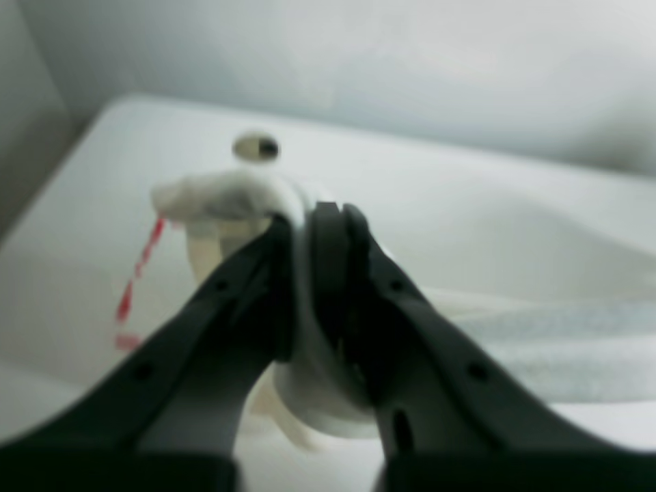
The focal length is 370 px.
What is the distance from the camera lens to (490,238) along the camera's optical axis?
0.46m

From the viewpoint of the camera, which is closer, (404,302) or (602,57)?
(404,302)

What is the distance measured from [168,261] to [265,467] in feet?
0.73

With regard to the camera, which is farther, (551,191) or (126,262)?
(551,191)

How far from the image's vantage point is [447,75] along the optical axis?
50.6cm

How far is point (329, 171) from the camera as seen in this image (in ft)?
1.64

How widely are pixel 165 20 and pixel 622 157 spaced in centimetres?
68.1

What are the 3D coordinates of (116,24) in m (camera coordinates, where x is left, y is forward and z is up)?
(0.298, 0.510, 0.312)

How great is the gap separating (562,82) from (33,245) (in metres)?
0.66

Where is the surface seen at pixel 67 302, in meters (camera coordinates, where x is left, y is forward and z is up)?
(0.252, 0.348, -0.055)

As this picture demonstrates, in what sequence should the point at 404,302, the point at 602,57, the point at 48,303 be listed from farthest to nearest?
1. the point at 602,57
2. the point at 48,303
3. the point at 404,302

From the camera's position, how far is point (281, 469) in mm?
288

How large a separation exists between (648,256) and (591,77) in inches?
9.21

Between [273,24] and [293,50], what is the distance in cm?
4.1

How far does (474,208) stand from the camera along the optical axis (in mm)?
486

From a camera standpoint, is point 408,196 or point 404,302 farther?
point 408,196

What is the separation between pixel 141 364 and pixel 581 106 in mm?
618

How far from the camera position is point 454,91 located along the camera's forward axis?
0.52 metres

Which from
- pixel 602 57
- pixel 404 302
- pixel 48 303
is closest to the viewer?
pixel 404 302

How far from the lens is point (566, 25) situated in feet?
1.44

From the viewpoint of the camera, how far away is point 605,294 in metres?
0.42

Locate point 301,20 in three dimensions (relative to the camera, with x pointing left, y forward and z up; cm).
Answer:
(3.6, 48.0, 29.1)

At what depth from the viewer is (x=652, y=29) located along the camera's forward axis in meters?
0.43
